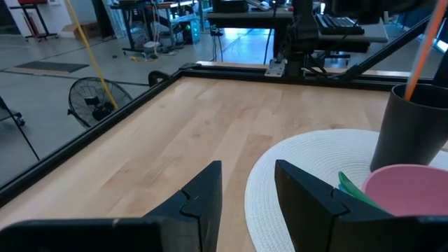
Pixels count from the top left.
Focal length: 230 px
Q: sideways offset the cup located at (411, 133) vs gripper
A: Around 21.2 cm right.
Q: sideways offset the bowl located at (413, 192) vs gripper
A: Around 20.3 cm right.
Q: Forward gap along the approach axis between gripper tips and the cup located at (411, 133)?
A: About 15.6 cm, forward only.
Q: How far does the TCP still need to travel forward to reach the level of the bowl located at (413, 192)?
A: 12.0 cm in the pointing direction.
